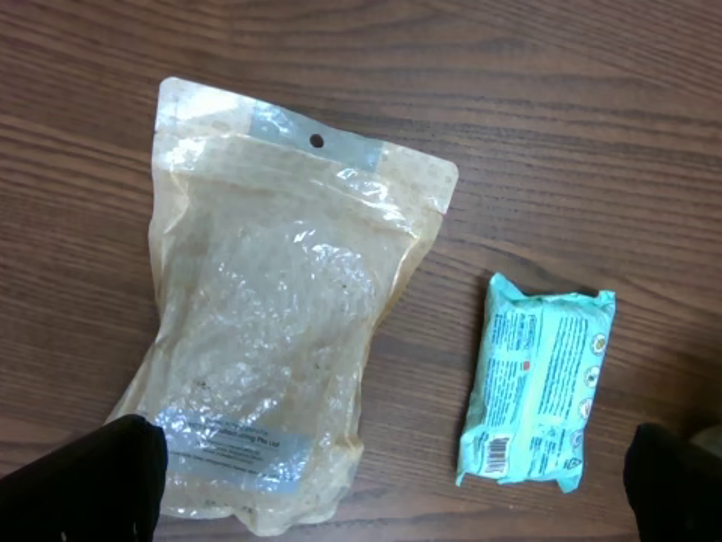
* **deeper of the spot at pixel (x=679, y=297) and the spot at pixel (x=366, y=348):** The spot at pixel (x=679, y=297).
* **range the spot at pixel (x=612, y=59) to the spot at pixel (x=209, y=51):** 23.7 cm.
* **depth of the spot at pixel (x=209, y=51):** 27.2 cm.
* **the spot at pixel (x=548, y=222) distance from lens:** 29.3 cm.
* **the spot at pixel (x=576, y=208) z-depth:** 29.3 cm.
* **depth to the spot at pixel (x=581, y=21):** 28.5 cm.
